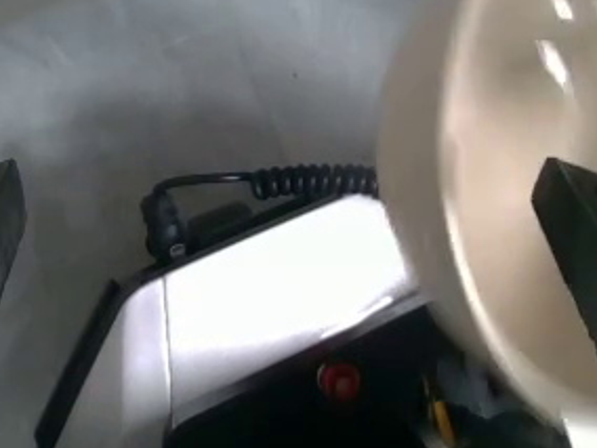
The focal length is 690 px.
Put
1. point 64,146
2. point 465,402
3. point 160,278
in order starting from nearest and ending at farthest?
point 160,278 → point 465,402 → point 64,146

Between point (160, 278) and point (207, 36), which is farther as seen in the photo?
point (207, 36)

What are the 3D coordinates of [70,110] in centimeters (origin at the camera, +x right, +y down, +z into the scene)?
(-21.8, -10.8, 63.0)

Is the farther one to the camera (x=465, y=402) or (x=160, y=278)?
(x=465, y=402)

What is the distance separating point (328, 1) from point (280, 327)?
0.396 metres

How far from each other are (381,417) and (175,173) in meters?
0.312

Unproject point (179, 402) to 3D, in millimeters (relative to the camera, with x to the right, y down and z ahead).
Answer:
(-81, 118, 451)

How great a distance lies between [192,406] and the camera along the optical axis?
456 millimetres

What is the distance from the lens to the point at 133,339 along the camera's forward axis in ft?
1.432

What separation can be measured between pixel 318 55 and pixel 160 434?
43.2 cm

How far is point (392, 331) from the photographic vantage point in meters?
0.501

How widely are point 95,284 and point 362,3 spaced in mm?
404

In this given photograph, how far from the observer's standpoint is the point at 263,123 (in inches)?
27.70

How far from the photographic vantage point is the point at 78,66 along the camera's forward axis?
630 mm

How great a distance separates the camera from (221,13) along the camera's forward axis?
26.77 inches

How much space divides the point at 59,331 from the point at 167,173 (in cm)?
18.3

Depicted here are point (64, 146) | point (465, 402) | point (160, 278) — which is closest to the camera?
point (160, 278)

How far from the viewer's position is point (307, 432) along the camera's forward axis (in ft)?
1.581

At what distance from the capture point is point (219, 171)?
689mm

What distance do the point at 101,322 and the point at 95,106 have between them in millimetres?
272

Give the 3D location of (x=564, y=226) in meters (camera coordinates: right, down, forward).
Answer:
(0.059, 0.000, 0.162)

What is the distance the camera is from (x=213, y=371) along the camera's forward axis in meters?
0.458
